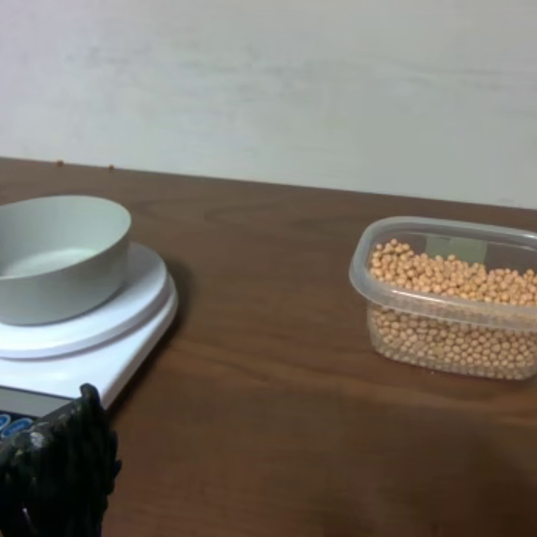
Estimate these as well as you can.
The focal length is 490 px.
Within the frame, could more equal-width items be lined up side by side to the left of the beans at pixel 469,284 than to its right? yes
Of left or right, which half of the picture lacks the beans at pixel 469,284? left
